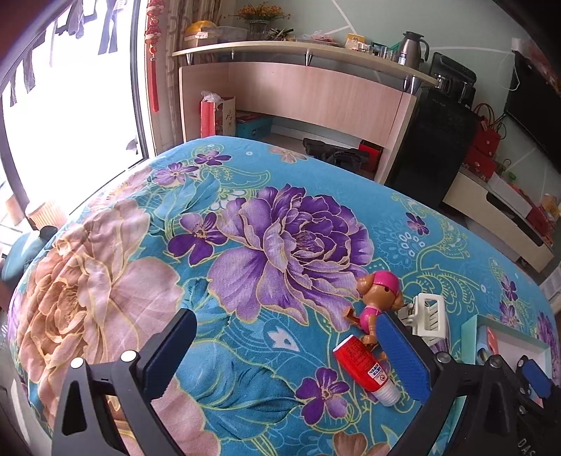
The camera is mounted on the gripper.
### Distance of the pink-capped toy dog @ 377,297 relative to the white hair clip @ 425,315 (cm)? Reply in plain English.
The real-world distance between the white hair clip @ 425,315 and the pink-capped toy dog @ 377,297 is approximately 6.4cm.

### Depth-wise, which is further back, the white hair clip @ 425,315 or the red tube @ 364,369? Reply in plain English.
Seen from the camera, of the white hair clip @ 425,315 and the red tube @ 364,369 the further one is the white hair clip.

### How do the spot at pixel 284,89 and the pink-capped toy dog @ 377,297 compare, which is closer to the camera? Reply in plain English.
Between the spot at pixel 284,89 and the pink-capped toy dog @ 377,297, the one more in the foreground is the pink-capped toy dog @ 377,297.

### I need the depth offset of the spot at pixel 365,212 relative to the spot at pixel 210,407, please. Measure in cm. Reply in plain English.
How much farther the spot at pixel 365,212 is than the spot at pixel 210,407 from the camera: 17.3cm.

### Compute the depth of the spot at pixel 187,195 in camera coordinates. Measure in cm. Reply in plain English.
From where the picture was taken, the spot at pixel 187,195 is about 27.5cm away.

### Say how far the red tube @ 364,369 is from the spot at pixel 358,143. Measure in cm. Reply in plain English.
Going straight from the red tube @ 364,369 to the spot at pixel 358,143 covers 152.0cm.

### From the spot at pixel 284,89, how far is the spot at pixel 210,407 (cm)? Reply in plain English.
Measured in 3D, the distance from the spot at pixel 284,89 to the spot at pixel 210,407 is 153.7cm.

